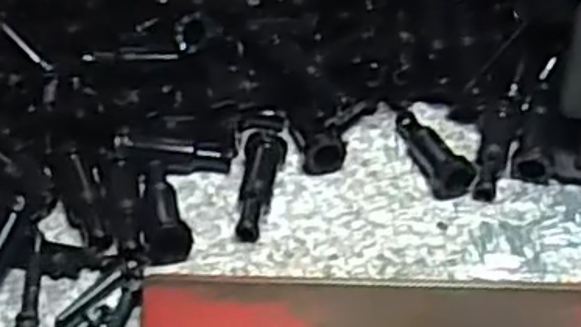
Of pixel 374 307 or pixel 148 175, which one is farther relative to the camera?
pixel 148 175

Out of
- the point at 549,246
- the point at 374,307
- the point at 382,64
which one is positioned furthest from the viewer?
the point at 382,64

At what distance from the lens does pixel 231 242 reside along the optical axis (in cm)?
48.5

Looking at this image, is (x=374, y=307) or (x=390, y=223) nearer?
(x=374, y=307)

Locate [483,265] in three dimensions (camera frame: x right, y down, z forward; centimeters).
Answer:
(10.1, 5.3, 47.7)

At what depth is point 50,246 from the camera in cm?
46.3

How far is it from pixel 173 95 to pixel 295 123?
7.4 centimetres

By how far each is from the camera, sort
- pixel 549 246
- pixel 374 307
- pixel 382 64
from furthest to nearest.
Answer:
pixel 382 64, pixel 549 246, pixel 374 307

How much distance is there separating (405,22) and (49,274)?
264 mm

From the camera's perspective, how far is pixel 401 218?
0.501 metres

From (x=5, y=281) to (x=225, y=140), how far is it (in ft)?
0.467

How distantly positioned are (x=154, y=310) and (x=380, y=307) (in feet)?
0.345

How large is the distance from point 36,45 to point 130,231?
16.8cm

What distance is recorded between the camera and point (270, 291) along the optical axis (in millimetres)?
426

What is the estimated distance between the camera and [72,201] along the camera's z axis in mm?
491

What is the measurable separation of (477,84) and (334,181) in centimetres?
11.0

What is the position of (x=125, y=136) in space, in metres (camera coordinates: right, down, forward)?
(-0.091, -0.015, 0.511)

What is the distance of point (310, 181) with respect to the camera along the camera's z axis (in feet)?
1.716

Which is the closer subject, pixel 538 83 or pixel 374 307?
pixel 374 307

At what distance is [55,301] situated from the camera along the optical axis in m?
0.453

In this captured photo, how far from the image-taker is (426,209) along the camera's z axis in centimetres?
50.7

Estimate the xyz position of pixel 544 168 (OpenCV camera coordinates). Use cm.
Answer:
(14.4, 0.3, 51.6)

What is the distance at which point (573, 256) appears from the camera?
0.483m
